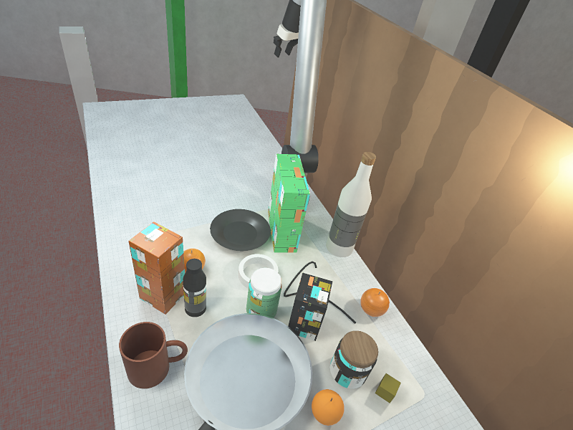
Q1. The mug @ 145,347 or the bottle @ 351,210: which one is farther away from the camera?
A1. bottle

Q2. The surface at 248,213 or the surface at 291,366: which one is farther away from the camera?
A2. surface at 248,213

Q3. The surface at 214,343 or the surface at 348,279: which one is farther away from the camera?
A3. surface at 348,279

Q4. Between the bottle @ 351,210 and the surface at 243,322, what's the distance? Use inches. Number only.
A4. 14.3

